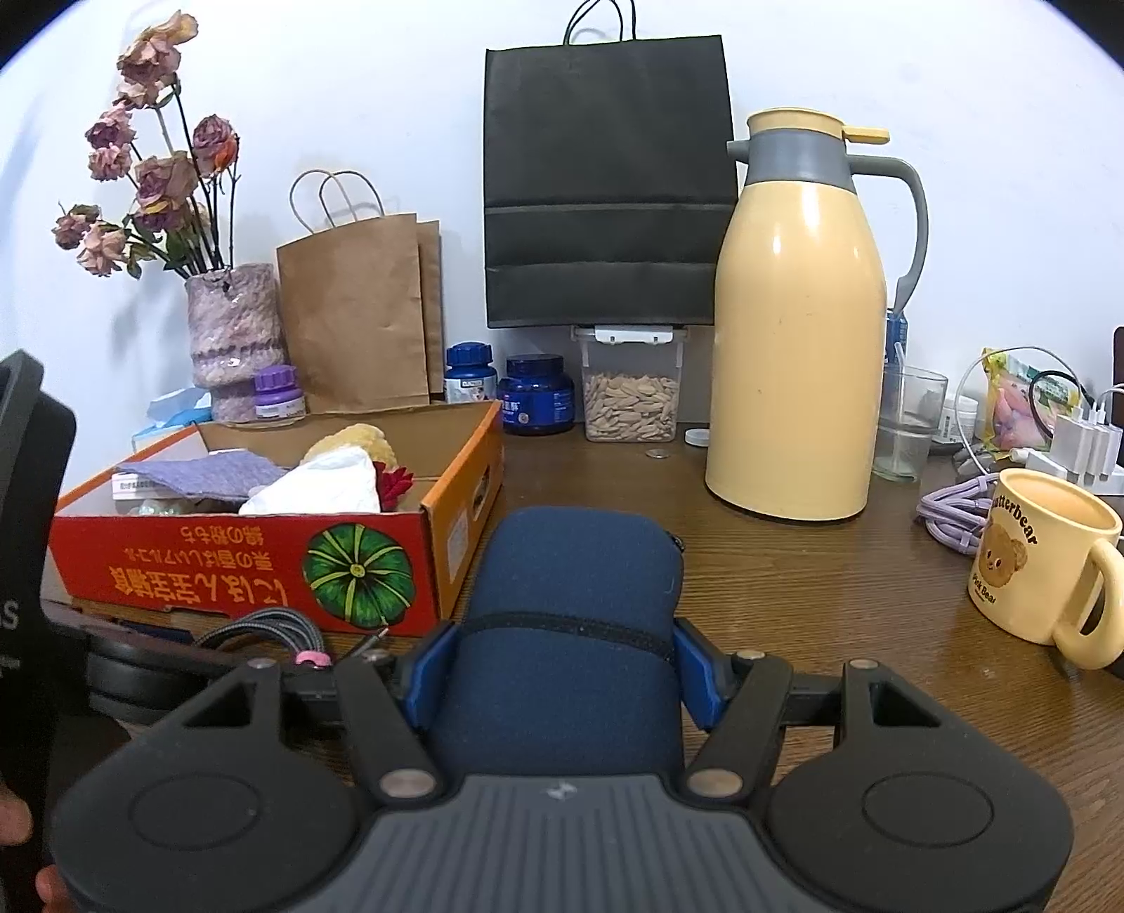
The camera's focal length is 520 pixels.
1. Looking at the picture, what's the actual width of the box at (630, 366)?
101 millimetres
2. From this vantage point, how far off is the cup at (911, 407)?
407 millimetres
